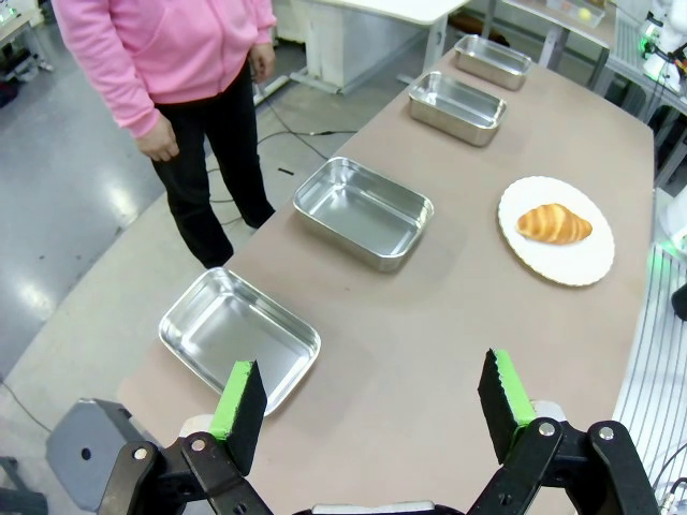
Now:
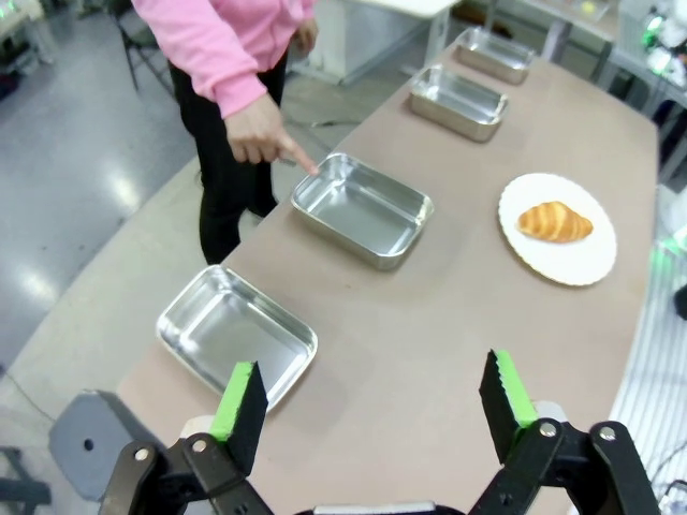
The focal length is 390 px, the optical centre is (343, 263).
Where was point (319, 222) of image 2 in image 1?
[321, 225]
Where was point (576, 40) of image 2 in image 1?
[573, 48]
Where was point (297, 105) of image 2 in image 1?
[297, 114]
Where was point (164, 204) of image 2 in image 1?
[163, 213]
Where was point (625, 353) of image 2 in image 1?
[626, 352]
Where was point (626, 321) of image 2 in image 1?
[626, 321]
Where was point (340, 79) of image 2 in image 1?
[339, 89]
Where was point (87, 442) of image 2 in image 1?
[84, 451]
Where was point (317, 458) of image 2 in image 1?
[320, 460]
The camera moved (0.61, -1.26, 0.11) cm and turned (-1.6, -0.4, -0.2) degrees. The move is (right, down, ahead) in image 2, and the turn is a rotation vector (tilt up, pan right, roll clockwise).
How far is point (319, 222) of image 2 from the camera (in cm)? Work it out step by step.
Match in image 1: (321, 225)
Lens distortion: small
Without the rotation = (321, 225) rotated by (1.6, 0.4, 0.2) degrees = (324, 214)
Disparity in y = 214 - 222 = -8 px, too small to triangulate
Estimated depth ≈ 53.4 cm
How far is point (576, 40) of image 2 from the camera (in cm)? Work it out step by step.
Match in image 1: (573, 48)
Lens distortion: too large to triangulate
Estimated depth ≈ 262.5 cm
